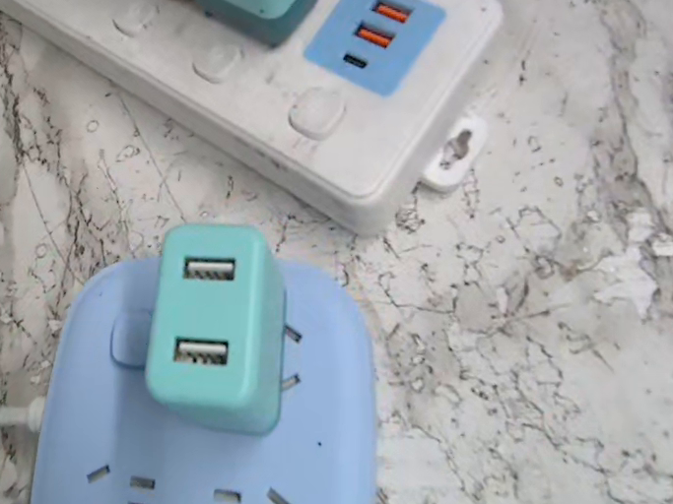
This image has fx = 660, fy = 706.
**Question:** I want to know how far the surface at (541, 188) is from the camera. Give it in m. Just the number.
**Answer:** 0.230

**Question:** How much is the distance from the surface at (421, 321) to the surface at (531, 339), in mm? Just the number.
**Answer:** 30

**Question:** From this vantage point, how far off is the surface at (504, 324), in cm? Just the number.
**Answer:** 21.8

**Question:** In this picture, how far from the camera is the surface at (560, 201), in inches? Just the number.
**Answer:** 9.0

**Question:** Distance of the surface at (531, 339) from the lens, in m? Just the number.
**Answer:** 0.217

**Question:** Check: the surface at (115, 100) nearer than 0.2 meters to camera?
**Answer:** no

